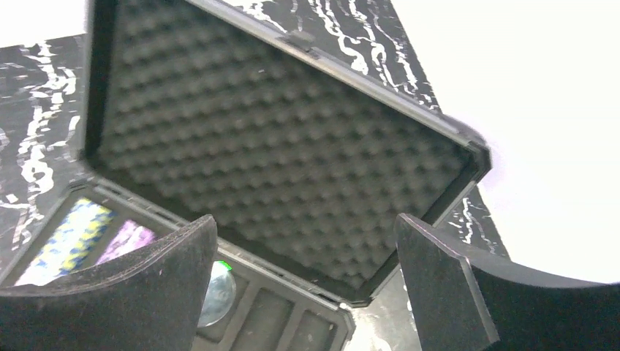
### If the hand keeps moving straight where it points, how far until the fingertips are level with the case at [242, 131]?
Approx. 5.5 inches.

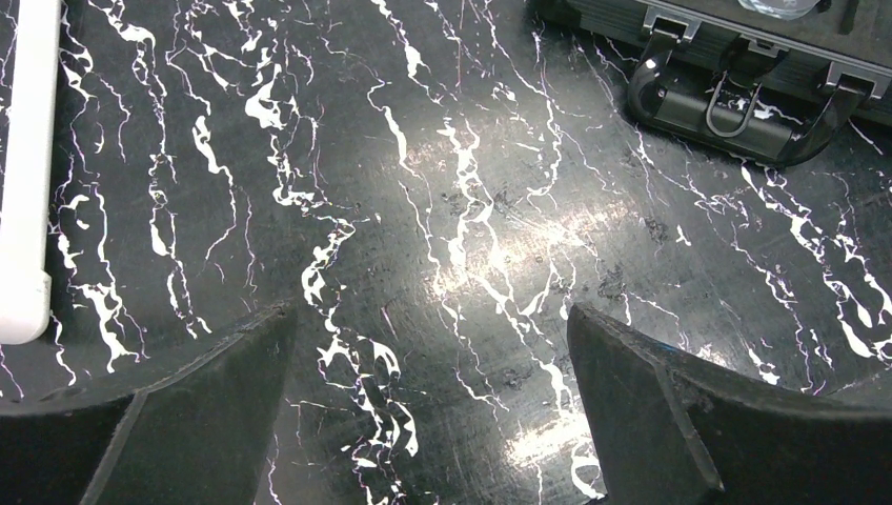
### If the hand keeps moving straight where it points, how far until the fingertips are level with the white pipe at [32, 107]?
Approx. 8.9 inches.

